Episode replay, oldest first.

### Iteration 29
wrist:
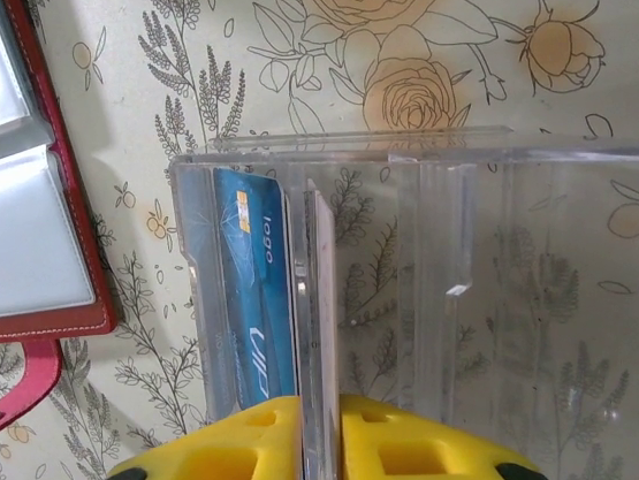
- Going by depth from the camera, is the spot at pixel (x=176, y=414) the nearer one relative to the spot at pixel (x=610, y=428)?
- No

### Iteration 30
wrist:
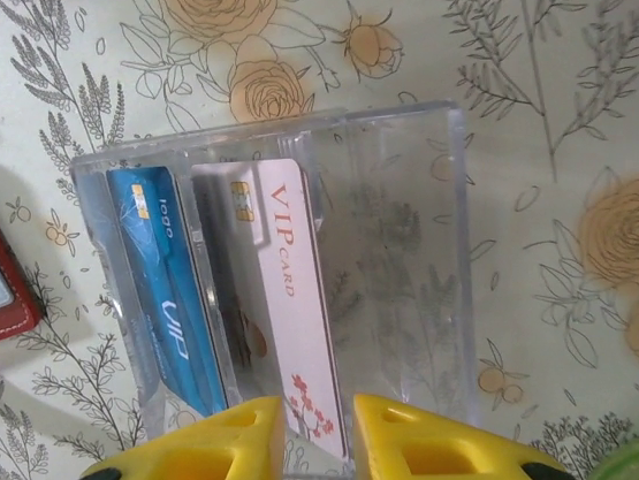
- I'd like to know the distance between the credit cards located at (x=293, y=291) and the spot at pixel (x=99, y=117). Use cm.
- 10.1 centimeters
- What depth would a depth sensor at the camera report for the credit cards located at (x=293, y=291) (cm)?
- 12.1 centimeters
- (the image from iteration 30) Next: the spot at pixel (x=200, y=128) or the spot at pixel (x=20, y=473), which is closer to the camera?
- The spot at pixel (x=200, y=128)

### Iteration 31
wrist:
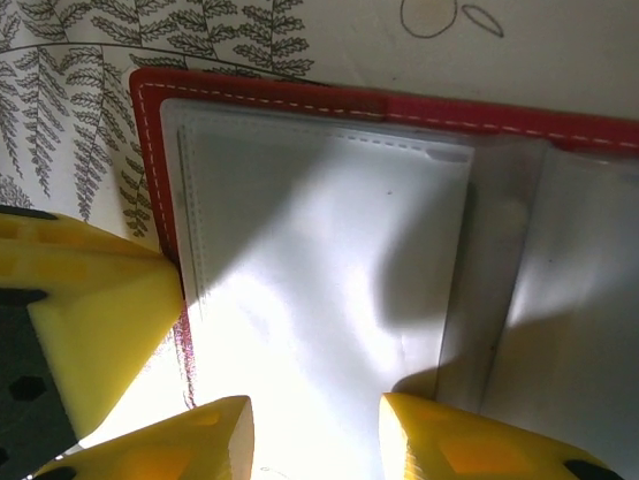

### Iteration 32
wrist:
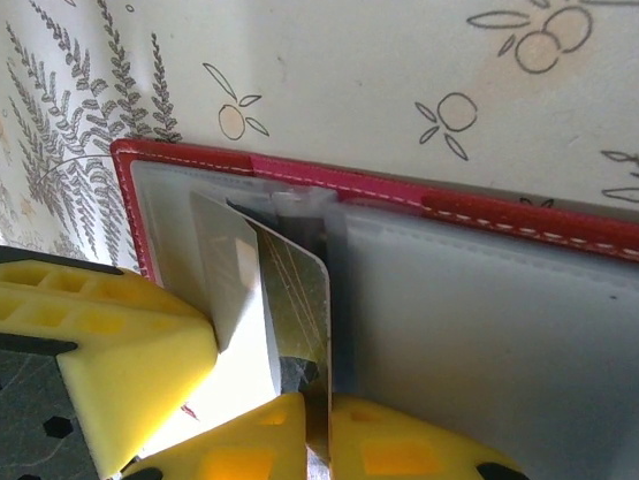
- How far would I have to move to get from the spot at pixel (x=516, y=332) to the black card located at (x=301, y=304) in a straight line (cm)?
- 3.8 centimeters

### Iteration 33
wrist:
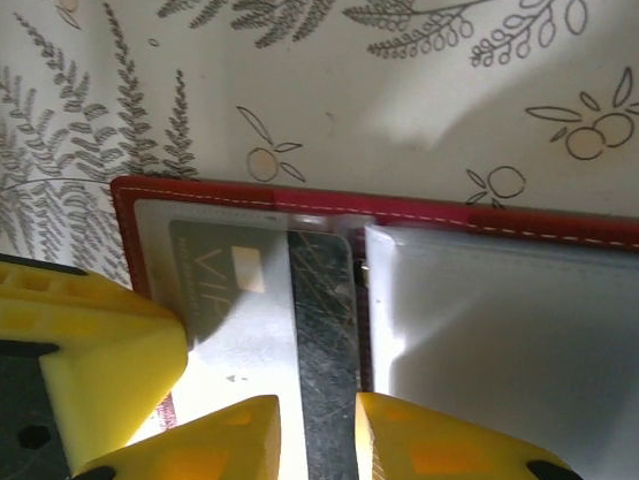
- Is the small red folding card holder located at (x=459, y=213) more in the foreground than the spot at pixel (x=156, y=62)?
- Yes
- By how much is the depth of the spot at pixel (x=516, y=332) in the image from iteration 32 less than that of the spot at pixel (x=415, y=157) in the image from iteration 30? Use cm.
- 9.3 centimeters
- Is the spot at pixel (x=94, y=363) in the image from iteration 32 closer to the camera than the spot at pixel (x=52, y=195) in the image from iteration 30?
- Yes
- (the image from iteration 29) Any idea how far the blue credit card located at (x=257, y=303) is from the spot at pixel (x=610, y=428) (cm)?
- 11.2 centimeters
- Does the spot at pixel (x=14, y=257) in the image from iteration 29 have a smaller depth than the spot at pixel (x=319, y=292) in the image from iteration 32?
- No
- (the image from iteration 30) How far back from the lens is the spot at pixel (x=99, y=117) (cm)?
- 16.1 centimeters
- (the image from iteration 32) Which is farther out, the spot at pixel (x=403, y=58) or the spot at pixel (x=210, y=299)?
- The spot at pixel (x=210, y=299)
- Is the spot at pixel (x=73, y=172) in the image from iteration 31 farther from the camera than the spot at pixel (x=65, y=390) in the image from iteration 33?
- Yes
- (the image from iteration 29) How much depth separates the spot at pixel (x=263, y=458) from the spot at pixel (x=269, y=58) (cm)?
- 7.1 centimeters
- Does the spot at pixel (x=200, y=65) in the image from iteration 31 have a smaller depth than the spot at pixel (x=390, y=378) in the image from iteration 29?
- Yes
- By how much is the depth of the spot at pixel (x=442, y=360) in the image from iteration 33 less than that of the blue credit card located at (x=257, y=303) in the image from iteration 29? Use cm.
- 2.9 centimeters
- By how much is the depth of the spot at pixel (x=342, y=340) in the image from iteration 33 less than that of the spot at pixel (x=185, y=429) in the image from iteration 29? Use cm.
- 8.2 centimeters
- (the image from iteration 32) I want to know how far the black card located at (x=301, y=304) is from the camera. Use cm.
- 8.7 centimeters
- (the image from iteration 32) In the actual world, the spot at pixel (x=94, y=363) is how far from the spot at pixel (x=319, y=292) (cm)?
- 5.4 centimeters
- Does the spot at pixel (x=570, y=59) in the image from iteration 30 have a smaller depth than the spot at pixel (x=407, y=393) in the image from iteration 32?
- No
